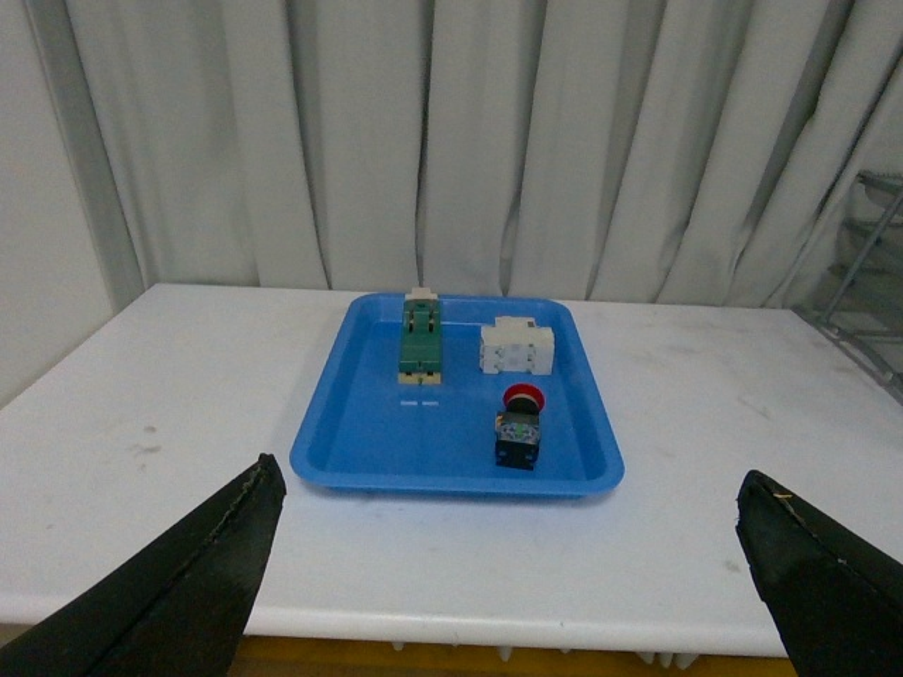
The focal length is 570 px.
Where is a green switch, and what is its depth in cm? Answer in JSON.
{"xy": [421, 339], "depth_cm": 59.6}
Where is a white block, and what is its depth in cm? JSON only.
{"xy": [515, 346], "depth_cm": 58.7}
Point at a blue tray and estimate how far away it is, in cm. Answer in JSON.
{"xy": [353, 444], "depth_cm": 50.0}
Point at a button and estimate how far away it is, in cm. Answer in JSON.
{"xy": [519, 423], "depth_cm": 47.7}
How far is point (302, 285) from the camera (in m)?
0.763
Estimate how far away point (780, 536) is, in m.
0.088
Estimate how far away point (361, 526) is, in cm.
42.4
